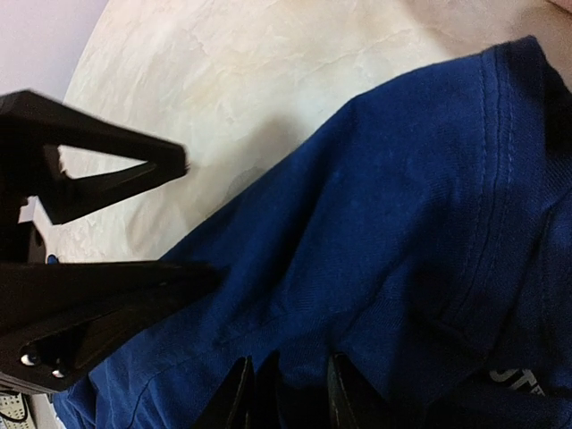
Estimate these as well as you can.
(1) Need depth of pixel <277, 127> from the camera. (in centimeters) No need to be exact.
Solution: about 12 cm
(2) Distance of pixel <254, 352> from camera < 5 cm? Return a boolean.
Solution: false
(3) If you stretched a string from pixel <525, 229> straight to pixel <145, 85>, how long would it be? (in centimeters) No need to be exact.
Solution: about 24 cm
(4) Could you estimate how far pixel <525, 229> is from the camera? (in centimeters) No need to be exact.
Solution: about 6 cm
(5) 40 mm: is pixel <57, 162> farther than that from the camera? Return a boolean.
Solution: true
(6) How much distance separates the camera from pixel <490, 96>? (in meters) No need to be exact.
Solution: about 0.06 m
